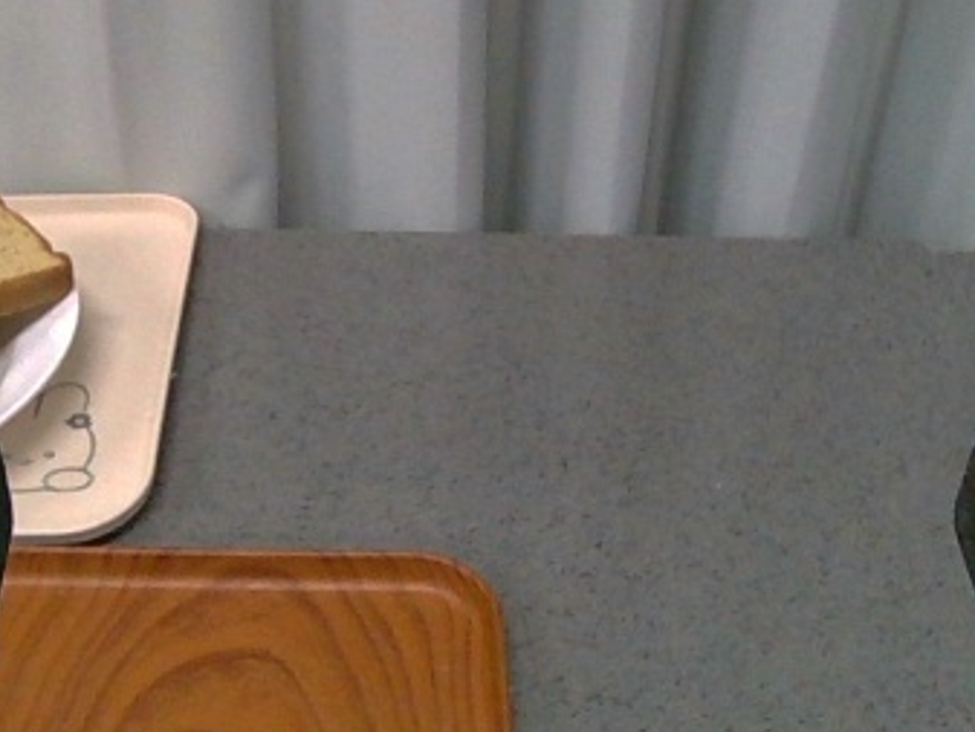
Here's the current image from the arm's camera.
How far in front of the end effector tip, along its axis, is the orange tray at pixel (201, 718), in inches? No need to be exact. 7
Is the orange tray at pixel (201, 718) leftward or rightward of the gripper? left
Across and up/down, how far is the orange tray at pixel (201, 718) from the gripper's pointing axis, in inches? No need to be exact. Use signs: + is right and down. -3, 11
